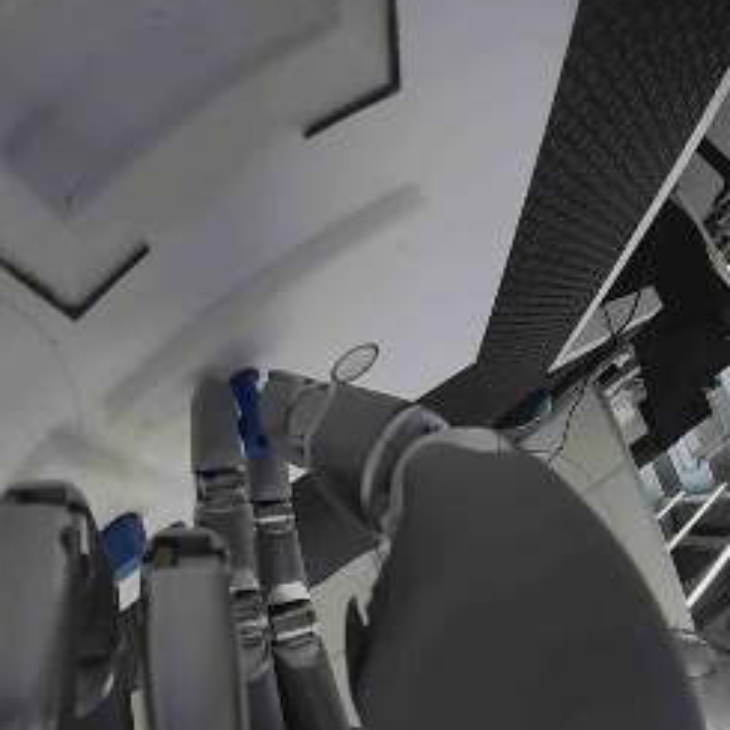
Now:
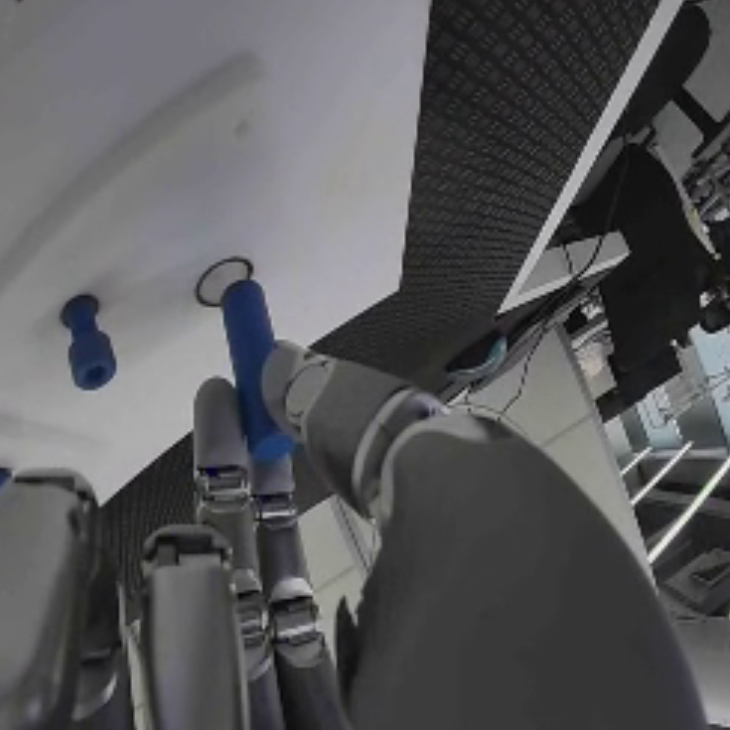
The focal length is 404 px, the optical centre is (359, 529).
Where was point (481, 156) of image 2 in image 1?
[556, 253]
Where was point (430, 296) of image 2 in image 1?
[500, 366]
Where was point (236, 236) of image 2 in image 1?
[374, 327]
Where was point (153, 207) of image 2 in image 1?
[324, 302]
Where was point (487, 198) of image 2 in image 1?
[554, 283]
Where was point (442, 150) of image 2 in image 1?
[529, 252]
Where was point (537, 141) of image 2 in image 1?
[599, 234]
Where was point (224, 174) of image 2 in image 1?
[380, 279]
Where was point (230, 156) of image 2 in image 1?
[388, 266]
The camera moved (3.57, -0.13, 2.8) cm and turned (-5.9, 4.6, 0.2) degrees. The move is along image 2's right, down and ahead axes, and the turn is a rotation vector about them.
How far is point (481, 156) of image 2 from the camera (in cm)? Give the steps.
Same point in image 1: (556, 253)
Lens distortion: too large to triangulate
Depth by eye ≈ 15.2 cm
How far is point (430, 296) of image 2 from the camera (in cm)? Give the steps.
Same point in image 1: (500, 366)
Lens distortion: too large to triangulate
Depth by eye ≈ 29.0 cm
